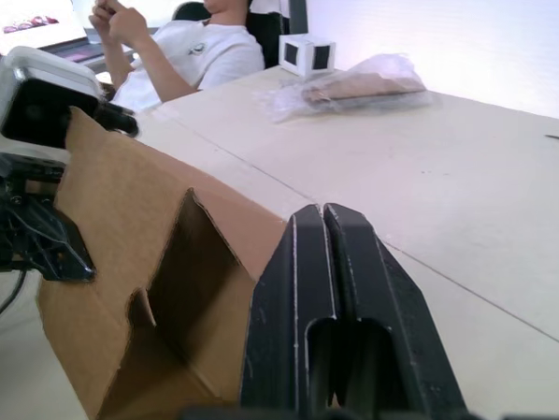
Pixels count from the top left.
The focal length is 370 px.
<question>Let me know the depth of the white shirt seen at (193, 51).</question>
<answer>around 1057 millimetres</answer>
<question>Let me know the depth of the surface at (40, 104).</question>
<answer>around 181 millimetres</answer>
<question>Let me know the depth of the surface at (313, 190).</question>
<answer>around 428 millimetres</answer>
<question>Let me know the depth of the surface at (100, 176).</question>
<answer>around 155 millimetres</answer>
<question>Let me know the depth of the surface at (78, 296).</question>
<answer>around 157 millimetres</answer>
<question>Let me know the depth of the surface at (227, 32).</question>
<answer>around 1078 millimetres</answer>
